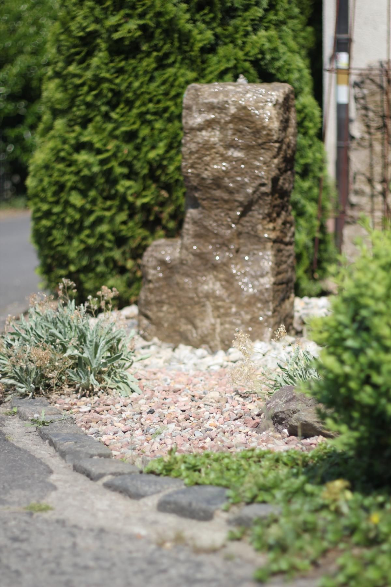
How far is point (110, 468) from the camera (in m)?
6.30
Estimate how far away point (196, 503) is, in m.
5.55
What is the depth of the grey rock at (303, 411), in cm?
709.8
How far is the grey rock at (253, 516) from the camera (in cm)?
525.4
